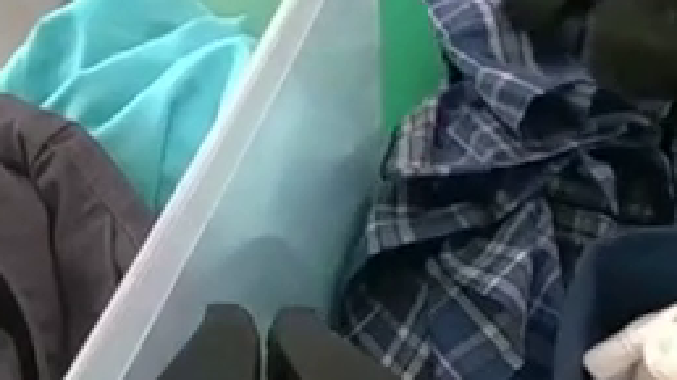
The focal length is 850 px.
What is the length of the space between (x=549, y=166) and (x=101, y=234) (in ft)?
0.74

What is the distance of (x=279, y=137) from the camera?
32.6 centimetres

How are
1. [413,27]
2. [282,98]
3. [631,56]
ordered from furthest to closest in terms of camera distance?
[413,27]
[631,56]
[282,98]

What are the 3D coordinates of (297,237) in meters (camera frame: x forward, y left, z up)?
(0.396, 0.020, -0.022)

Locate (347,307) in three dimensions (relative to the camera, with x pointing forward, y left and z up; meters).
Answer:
(0.484, -0.003, -0.066)

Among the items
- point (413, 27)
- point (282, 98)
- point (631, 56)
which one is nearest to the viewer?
point (282, 98)

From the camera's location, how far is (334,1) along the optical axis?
1.144 ft

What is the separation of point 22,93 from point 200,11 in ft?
0.36

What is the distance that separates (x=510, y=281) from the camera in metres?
0.41

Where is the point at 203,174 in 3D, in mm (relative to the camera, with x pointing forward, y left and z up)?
(270, 44, 5)

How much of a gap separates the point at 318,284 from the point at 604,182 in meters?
0.15

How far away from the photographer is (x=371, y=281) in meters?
0.48

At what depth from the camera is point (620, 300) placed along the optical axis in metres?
0.40

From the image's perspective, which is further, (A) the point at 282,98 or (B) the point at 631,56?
(B) the point at 631,56

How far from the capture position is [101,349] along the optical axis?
235 mm

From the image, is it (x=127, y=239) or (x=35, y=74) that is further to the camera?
(x=35, y=74)

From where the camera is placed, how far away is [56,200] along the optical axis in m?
0.36

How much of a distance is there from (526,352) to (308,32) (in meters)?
0.19

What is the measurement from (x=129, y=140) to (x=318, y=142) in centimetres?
10.3

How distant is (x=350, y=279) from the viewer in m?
0.47

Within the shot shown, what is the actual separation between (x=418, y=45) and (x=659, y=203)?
281 millimetres

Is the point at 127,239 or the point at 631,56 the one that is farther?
the point at 631,56

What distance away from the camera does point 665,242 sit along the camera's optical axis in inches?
15.44
